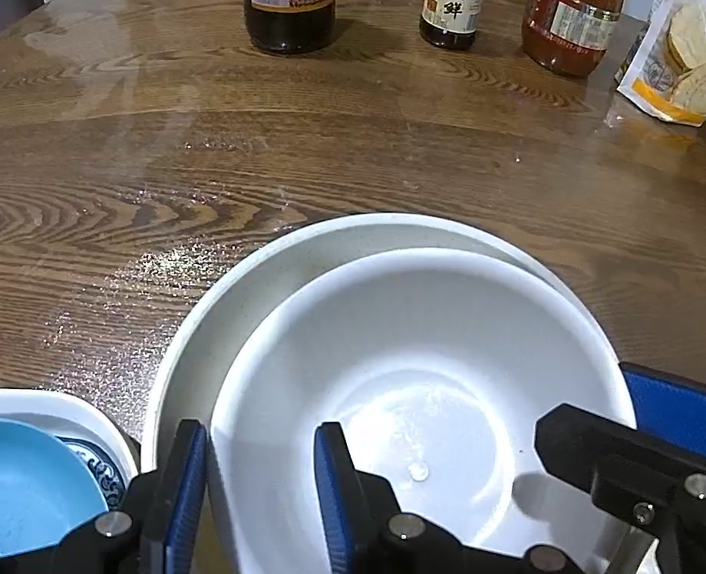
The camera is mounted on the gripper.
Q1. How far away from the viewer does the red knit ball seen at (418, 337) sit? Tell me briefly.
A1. This image doesn't seem to have a red knit ball in it.

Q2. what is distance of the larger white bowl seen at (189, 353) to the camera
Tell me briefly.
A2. Looks like 120mm.

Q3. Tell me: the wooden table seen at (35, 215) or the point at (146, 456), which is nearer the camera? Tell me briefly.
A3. The point at (146, 456).

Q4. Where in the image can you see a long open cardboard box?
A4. I can't find the long open cardboard box in this picture.

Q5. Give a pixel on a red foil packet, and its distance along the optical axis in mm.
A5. I'd need a view that shows the red foil packet, and this one doesn't.

